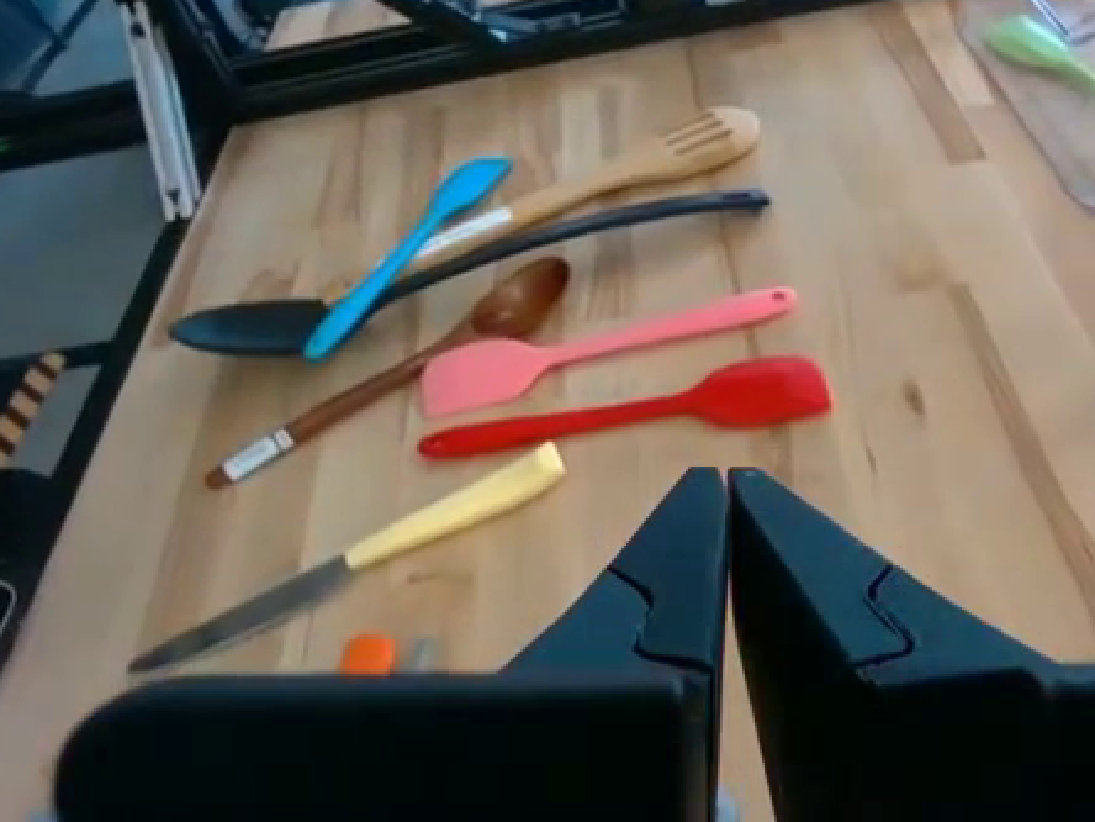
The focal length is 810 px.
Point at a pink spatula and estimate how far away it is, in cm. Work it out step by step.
Position in the image: (593, 346)
Opposite edges: (422, 387), (793, 305)
Span in the image = sqrt((793 - 422)^2 + (387 - 305)^2) = 380 px
Actual span ≈ 20.4 cm
Distance from the camera = focal length * actual span / span in the image = 810 * 20.4 / 380 = 43.5 cm
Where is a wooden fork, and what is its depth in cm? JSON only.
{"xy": [615, 169], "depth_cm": 52.2}
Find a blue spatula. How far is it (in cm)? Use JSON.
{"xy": [410, 245], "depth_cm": 49.0}
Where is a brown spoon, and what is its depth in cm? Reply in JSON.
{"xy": [410, 369], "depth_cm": 44.4}
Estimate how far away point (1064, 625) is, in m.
0.315
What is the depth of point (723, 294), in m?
0.450
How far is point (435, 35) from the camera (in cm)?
65.1
